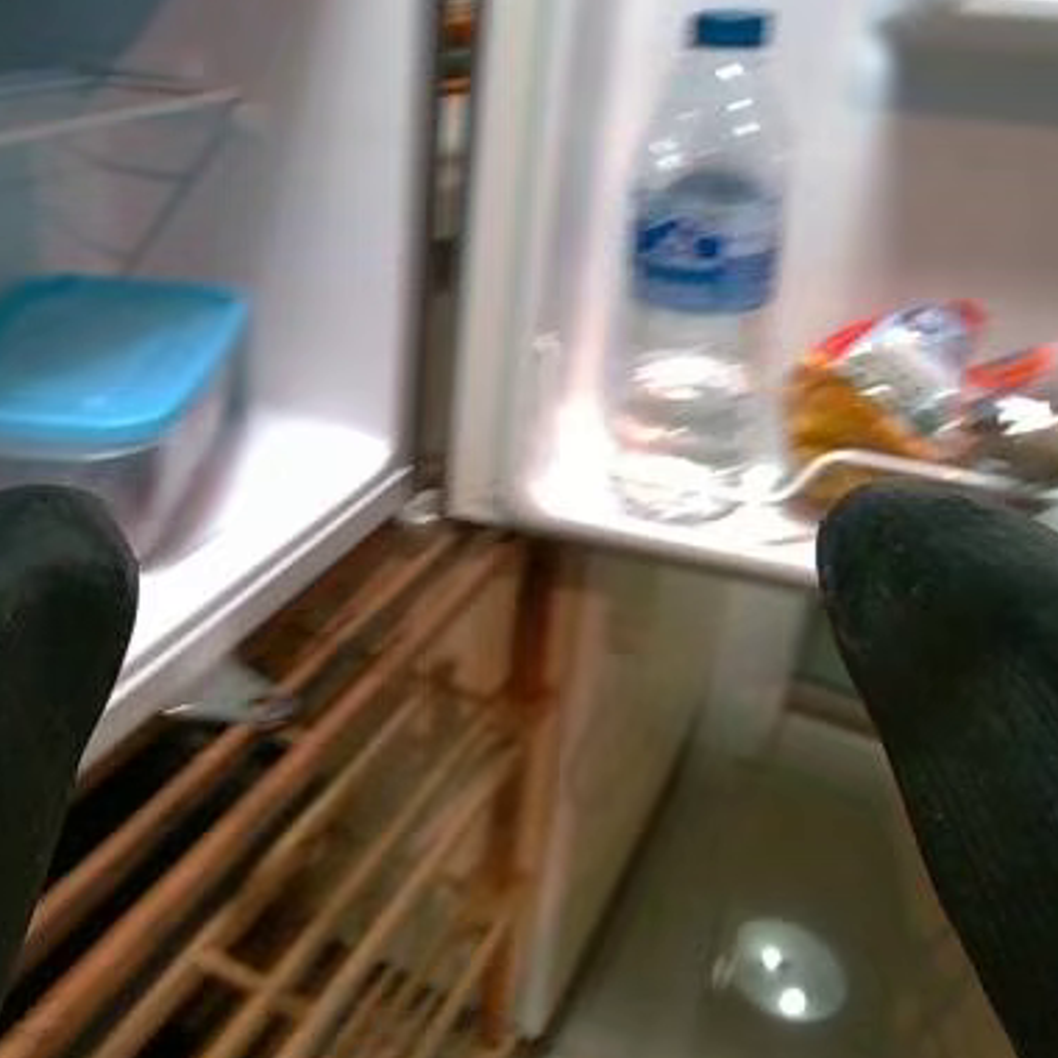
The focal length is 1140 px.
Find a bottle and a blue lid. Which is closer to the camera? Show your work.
Bottle: pixel (705, 196), depth ≈ 46.0 cm
Blue lid: pixel (68, 363), depth ≈ 51.3 cm
Compare the depths: 46.0 < 51.3
Closer to the camera: bottle
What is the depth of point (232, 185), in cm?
59.7
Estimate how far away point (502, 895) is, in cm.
87.7
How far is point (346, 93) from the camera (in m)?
0.552
